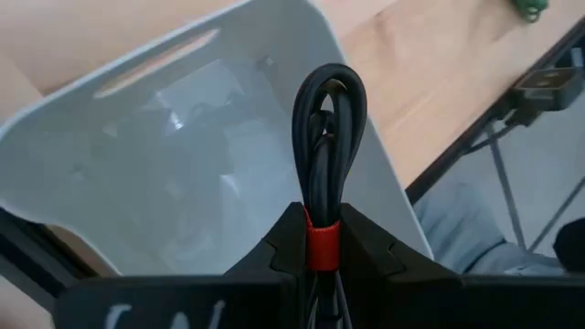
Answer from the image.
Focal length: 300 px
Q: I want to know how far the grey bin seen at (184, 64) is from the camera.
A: 0.188 meters, roughly.
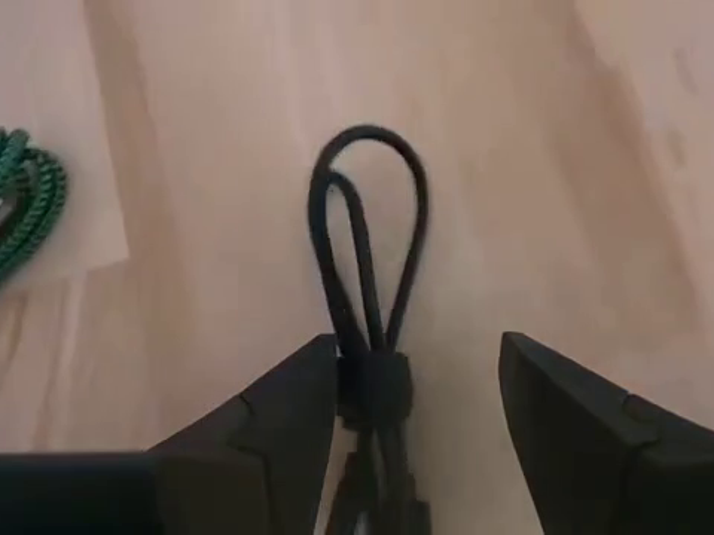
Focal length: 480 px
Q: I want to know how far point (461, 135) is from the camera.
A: 0.128 meters, roughly.
